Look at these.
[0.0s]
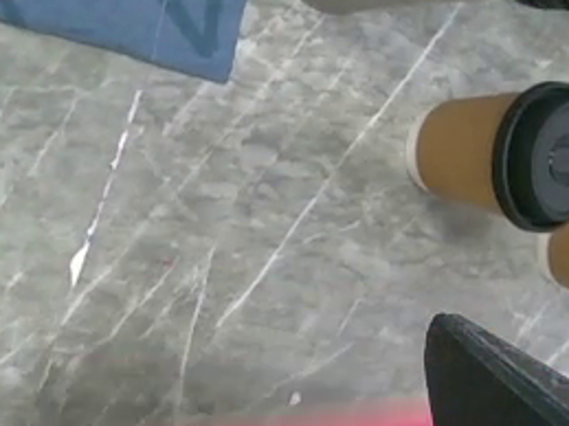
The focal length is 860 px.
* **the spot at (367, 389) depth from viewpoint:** 23.2 inches
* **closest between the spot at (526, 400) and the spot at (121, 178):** The spot at (526, 400)
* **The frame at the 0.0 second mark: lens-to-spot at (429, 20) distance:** 22.7 inches
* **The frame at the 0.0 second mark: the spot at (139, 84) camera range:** 18.1 inches
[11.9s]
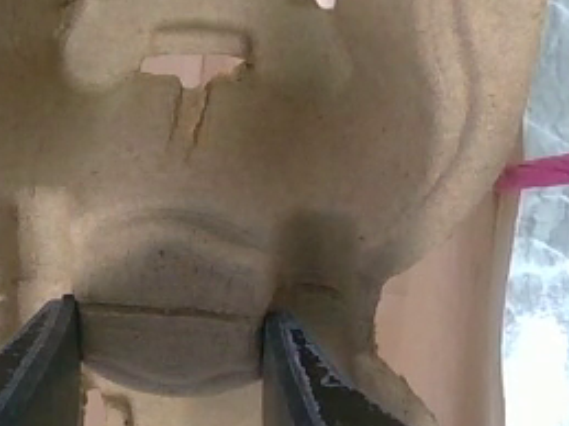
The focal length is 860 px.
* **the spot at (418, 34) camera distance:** 5.0 inches
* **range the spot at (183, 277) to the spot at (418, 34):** 2.1 inches
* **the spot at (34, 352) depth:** 4.5 inches
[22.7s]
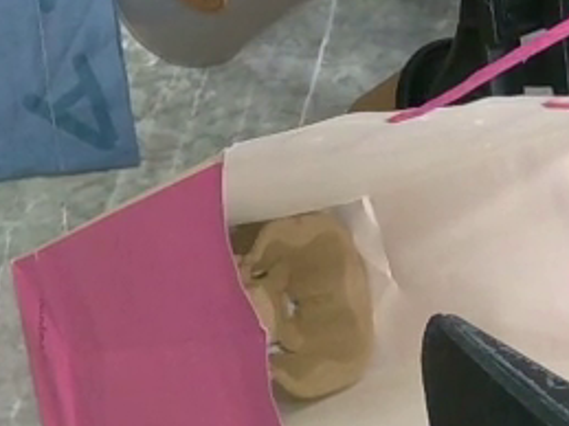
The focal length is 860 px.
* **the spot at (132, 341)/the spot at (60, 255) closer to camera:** The spot at (132, 341)
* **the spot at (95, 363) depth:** 14.7 inches
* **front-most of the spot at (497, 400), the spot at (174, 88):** The spot at (497, 400)
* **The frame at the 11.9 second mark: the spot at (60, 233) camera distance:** 5.7 inches
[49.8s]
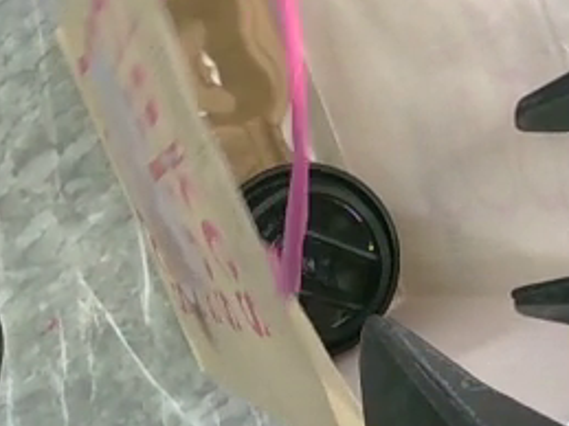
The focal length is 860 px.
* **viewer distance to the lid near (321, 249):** 15.3 inches
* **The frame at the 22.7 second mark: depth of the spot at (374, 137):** 11.9 inches
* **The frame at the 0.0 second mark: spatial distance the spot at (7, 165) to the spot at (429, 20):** 11.8 inches
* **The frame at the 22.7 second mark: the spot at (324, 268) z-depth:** 21.4 inches
